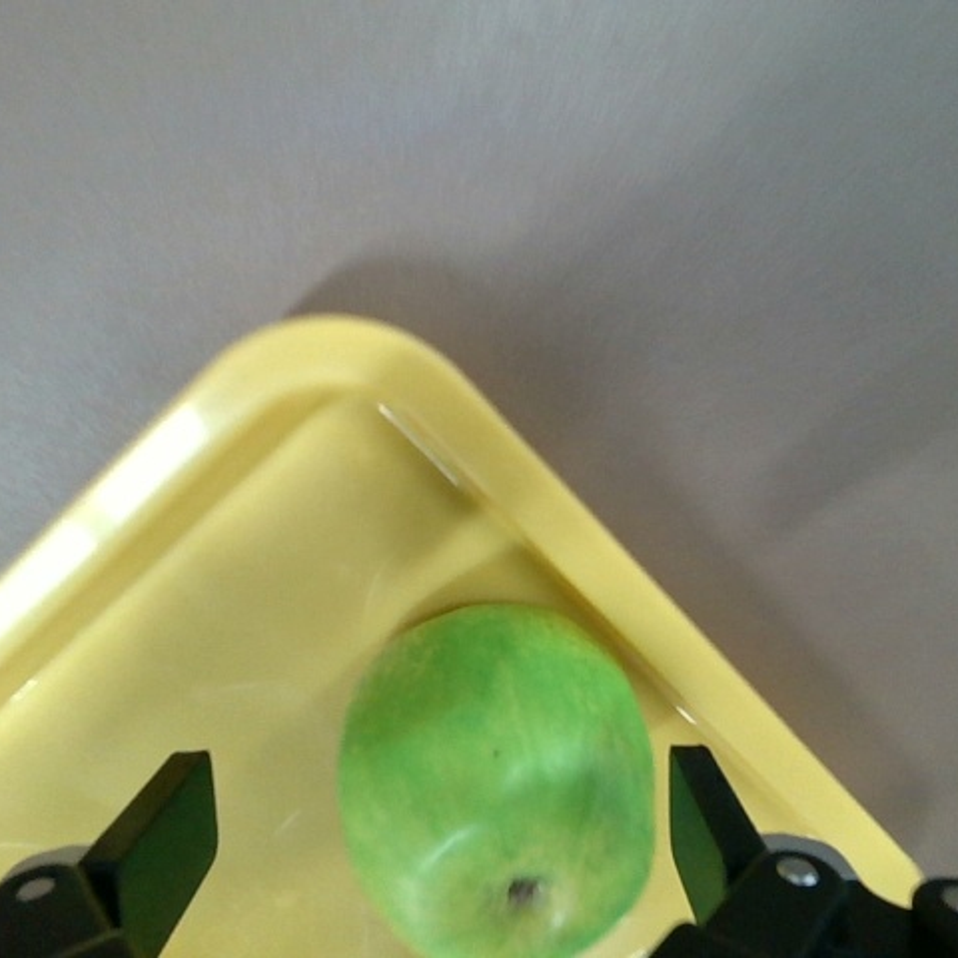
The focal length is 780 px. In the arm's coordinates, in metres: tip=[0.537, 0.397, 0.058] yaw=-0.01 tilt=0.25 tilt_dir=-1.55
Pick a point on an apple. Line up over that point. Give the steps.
Apple: at (495, 757)
Spot straight below the gripper: (442, 763)
Error right in the picture ≈ 0.012 m
Error up in the picture ≈ 0.005 m
Picture right, in the arm's axes = (cos(yaw), sin(yaw)) = (cos(-0.01), sin(-0.01)) = (1.000, -0.010)
Picture up, in the arm's axes = (-sin(yaw), cos(yaw)) = (0.010, 1.000)
Move = error right × picture right + error up × picture up = 0.012 × (1.000, -0.010) + 0.005 × (0.010, 1.000) = (0.012, 0.005) m
Target = tip + move = (0.537, 0.397) + (0.012, 0.005) = (0.549, 0.402) m
Distance to move = √(0.012² + 0.005²) = 0.013 m
Lined up before the move (within 0.02 m)? 0.013 < 0.02, so yes
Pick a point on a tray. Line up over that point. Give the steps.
Tray: at (332, 493)
Spot straight below the gripper: (442, 763)
Error right in the picture ≈ -0.029 m
Error up in the picture ≈ 0.041 m
Picture right, in the arm's axes = (cos(yaw), sin(yaw)) = (cos(-0.01), sin(-0.01)) = (1.000, -0.010)
Picture up, in the arm's axes = (-sin(yaw), cos(yaw)) = (0.010, 1.000)
Move = error right × picture right + error up × picture up = -0.029 × (1.000, -0.010) + 0.041 × (0.010, 1.000) = (-0.029, 0.041) m
Target = tip + move = (0.537, 0.397) + (-0.029, 0.041) = (0.508, 0.438) m
Distance to move = √((-0.029)² + 0.041²) = 0.050 m
Lined up before the move (within 0.02 m)? 0.050 ≥ 0.02, so no
